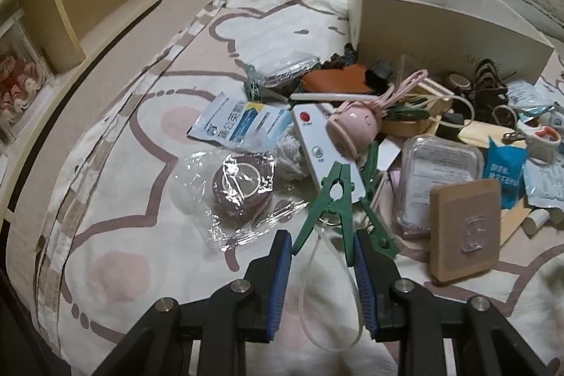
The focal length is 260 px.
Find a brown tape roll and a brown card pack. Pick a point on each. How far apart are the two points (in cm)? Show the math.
Brown tape roll: at (242, 186), depth ≈ 18.1 cm
Brown card pack: at (465, 212), depth ≈ 16.4 cm
Difference in the image plane ≈ 16.5 cm
Depth difference = 18.1 - 16.4 = 1.7 cm
Distance = sqrt(difference in the image plane^2 + depth difference^2) = sqrt(16.5^2 + 1.7^2) = 16.6 cm
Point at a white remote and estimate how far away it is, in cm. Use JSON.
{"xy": [322, 152], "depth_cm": 19.0}
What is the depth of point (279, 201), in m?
0.203
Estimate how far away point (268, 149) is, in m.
0.213
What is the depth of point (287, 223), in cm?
19.1
